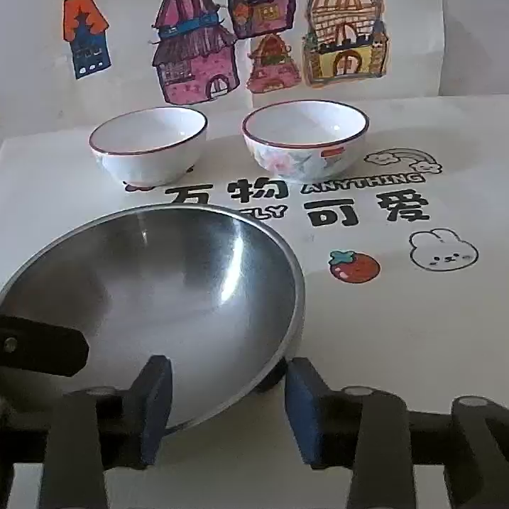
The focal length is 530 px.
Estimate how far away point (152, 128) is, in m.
0.417
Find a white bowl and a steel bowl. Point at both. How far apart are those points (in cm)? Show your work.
White bowl: pixel (321, 154), depth ≈ 32.9 cm
Steel bowl: pixel (204, 288), depth ≈ 21.2 cm
Difference across the image ≈ 10.2 cm
Depth difference = 32.9 - 21.2 = 11.7 cm
Straight-line distance = sqrt(difference across the image^2 + depth difference^2) = sqrt(10.2^2 + 11.7^2) = 15.5 cm
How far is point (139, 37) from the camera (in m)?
0.459
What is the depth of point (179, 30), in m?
0.456
